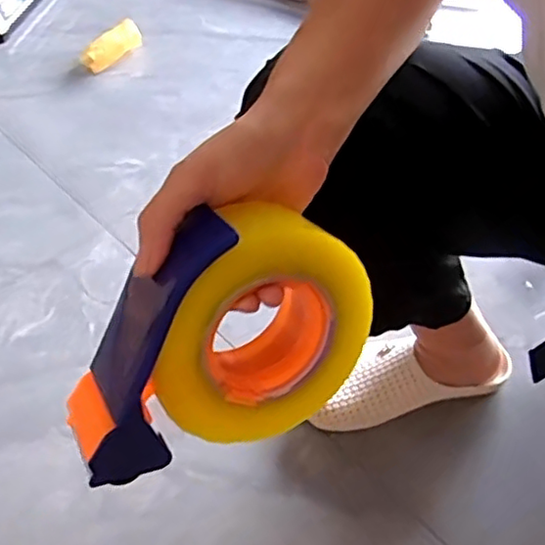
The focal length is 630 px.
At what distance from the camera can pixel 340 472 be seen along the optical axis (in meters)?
0.664

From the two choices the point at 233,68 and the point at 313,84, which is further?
the point at 233,68

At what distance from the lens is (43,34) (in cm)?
121.0

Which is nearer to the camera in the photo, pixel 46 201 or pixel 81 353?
pixel 81 353

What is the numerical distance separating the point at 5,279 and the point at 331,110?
0.624 m

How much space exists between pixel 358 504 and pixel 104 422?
40.5 centimetres

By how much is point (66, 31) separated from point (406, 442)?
3.289 ft

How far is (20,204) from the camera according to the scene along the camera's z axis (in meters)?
0.911

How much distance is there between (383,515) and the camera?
64.5 cm

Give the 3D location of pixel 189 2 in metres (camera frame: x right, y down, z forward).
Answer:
(-0.166, -0.539, 1.259)

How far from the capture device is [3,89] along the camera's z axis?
3.611 ft

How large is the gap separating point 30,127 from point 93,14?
1.223ft

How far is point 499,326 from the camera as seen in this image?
790 mm

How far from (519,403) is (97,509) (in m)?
0.475

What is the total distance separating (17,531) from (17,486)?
0.047 m

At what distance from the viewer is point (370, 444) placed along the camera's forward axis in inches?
26.81

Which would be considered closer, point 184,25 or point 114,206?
point 114,206

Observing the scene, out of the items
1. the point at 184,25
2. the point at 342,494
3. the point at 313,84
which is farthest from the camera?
the point at 184,25

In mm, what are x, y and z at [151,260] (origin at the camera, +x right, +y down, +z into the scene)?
(-60, -6, 313)

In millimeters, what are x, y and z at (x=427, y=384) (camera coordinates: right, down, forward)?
(167, 120, 678)

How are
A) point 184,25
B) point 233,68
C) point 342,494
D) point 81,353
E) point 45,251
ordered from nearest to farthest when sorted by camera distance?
point 342,494 < point 81,353 < point 45,251 < point 233,68 < point 184,25

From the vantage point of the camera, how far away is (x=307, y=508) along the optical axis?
64.2cm

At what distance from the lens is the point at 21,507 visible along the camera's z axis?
650 mm
